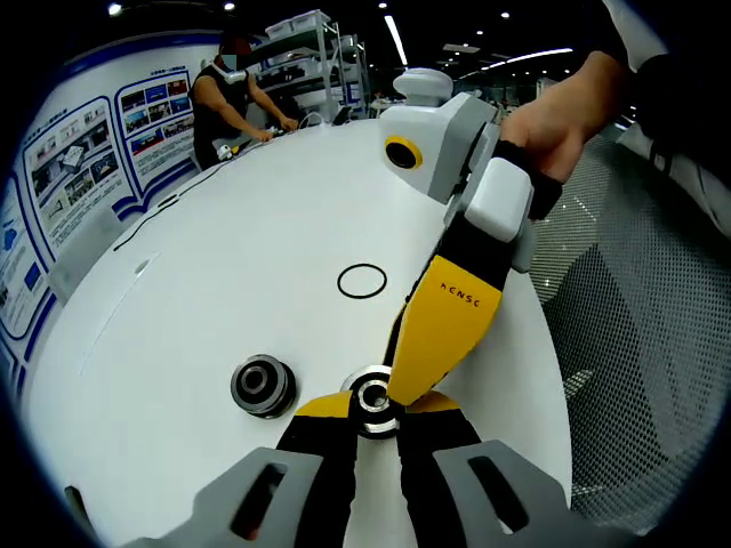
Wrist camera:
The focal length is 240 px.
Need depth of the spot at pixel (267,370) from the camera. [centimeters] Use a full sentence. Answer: The distance from the camera to the spot at pixel (267,370) is 13.7 centimeters.
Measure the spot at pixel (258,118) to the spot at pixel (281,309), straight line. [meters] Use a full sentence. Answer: The vector from the spot at pixel (258,118) to the spot at pixel (281,309) has a length of 3.248 meters.
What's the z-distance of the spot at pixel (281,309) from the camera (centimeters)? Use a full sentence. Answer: The z-distance from the camera to the spot at pixel (281,309) is 20.1 centimeters.
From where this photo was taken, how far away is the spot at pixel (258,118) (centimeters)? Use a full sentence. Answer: Seen from the camera, the spot at pixel (258,118) lies at a depth of 230.7 centimeters.
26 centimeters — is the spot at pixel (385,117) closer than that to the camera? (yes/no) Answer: yes
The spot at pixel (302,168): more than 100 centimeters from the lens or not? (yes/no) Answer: no
